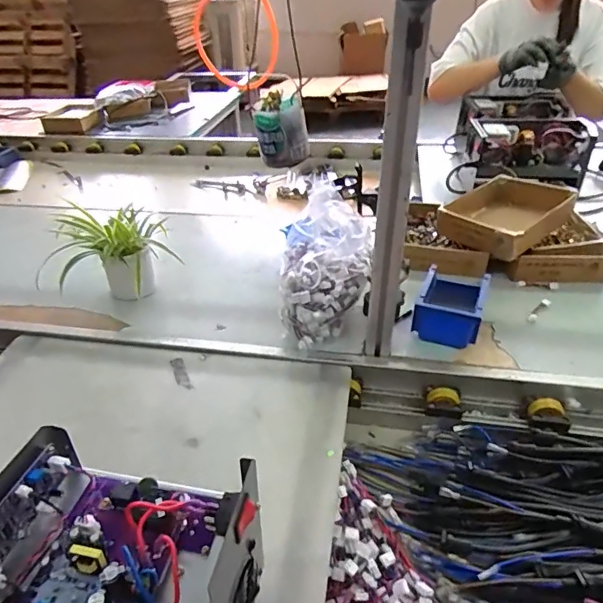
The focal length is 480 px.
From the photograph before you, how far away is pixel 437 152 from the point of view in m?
1.616

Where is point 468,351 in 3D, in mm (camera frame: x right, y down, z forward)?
(266, 81, 785)

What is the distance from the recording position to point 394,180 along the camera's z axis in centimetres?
62.1

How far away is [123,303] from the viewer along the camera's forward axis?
93.3cm

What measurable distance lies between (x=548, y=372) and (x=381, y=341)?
256 millimetres

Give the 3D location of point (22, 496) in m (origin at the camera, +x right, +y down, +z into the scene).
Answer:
(-0.238, 0.166, 0.397)

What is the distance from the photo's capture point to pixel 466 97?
1554 millimetres

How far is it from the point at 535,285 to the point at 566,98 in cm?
90.0

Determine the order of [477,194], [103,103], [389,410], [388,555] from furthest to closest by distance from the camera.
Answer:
[103,103], [477,194], [389,410], [388,555]

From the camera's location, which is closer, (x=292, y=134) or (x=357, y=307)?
(x=292, y=134)

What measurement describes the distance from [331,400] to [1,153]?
1884 mm

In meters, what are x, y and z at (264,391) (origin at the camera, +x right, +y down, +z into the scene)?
(-0.058, 0.137, 0.734)

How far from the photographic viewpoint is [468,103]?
5.004 feet

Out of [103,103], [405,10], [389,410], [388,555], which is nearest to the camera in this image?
[405,10]

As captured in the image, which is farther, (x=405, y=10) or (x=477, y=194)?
(x=477, y=194)

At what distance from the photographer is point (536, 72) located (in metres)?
1.394

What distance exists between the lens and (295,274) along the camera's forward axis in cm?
77.8

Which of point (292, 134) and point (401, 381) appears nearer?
point (292, 134)

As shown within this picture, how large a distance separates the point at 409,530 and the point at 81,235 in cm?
77.2

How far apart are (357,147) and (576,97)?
669 mm

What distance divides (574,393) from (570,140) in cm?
78.3

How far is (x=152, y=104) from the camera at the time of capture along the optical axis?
2250mm

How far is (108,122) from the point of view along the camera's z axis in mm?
2042
